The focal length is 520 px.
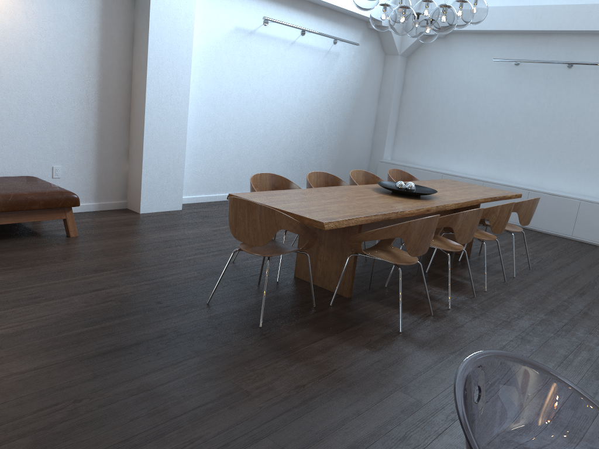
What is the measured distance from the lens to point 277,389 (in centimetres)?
278

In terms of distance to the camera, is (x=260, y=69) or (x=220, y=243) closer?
(x=220, y=243)

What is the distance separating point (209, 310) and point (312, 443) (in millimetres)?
1528

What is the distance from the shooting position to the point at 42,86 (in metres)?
5.30

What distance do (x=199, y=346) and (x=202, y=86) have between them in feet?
14.7

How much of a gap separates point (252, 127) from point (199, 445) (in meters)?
5.84

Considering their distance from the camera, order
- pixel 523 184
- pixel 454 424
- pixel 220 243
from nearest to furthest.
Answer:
1. pixel 454 424
2. pixel 220 243
3. pixel 523 184

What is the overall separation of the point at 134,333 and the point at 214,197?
169 inches

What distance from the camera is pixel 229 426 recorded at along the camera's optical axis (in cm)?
243

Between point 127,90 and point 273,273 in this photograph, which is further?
point 127,90

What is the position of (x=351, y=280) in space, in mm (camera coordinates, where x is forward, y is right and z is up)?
(4216, 421, -459)

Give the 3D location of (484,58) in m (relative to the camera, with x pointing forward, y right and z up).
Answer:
(8.76, 3.13, 2.80)

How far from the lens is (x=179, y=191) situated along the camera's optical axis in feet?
21.4

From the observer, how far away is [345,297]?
13.9 ft

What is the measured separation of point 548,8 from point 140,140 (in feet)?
20.6

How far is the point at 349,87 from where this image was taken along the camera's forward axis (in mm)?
9094

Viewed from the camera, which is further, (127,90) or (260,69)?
(260,69)

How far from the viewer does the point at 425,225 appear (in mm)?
3664

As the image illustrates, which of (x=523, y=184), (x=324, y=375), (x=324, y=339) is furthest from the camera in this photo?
(x=523, y=184)

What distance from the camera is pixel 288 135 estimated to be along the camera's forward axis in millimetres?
8206

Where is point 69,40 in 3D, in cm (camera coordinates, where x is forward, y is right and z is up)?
(539, -239, 191)

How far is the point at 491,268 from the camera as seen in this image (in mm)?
5660

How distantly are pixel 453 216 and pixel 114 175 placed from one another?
397 centimetres
